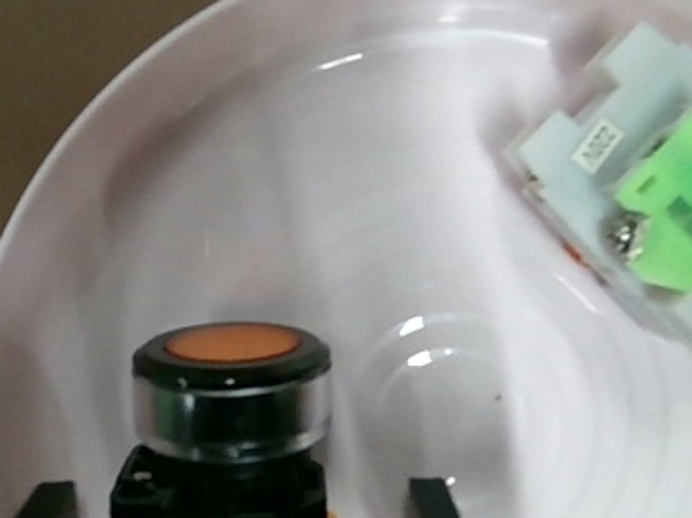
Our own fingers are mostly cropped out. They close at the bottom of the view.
Estimate depth: the orange switch @ [230, 514]. In inches, please. Roughly is fine. 5
